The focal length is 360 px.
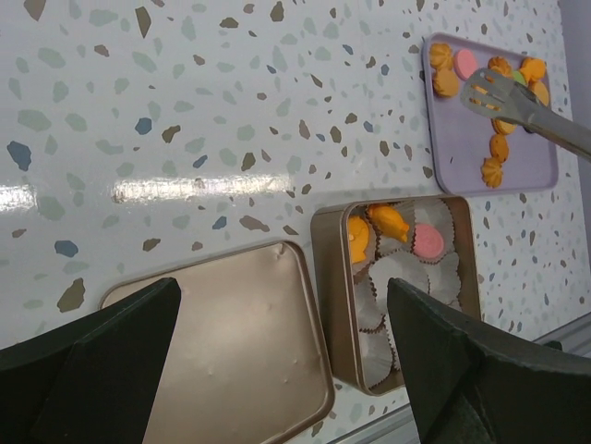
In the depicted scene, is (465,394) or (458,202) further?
(458,202)

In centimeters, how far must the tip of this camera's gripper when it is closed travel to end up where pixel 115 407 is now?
7.1

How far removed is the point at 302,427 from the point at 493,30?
626 millimetres

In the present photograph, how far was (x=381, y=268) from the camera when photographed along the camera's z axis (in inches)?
15.21

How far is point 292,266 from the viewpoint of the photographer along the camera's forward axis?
1.173 ft

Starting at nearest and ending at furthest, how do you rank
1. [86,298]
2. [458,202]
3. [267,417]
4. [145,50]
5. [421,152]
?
[86,298] → [145,50] → [267,417] → [458,202] → [421,152]

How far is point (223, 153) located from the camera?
331mm

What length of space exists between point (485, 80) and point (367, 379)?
33.3 cm

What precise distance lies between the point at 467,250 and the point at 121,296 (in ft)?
1.206

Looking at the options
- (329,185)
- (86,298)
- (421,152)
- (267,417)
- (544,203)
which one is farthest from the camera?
(544,203)

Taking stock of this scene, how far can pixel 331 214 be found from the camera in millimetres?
347

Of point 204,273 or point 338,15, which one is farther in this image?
point 338,15

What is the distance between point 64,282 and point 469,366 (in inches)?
11.17

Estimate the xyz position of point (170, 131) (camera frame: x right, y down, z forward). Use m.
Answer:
(-0.113, -0.080, 0.309)

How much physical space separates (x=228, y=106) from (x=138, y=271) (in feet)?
0.551

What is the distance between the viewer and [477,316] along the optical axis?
0.419 metres

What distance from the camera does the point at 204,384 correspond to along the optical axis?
311mm

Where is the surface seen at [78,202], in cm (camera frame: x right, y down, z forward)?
(-17.0, -1.7, 27.2)

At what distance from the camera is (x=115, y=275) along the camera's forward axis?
0.926ft

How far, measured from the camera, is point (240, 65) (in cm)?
34.5

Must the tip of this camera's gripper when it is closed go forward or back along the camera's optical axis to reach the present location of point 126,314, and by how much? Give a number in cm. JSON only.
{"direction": "back", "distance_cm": 4.6}

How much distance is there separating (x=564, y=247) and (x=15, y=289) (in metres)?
0.773

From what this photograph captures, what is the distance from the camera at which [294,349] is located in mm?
354

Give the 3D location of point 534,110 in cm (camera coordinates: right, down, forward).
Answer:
(22.4, -11.0, 34.3)

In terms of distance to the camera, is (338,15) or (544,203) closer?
(338,15)

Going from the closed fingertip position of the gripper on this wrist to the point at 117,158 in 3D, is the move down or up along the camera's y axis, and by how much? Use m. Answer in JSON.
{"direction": "up", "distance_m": 0.078}

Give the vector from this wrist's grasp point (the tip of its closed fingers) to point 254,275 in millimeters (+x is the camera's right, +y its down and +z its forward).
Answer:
(-36, 22, 189)
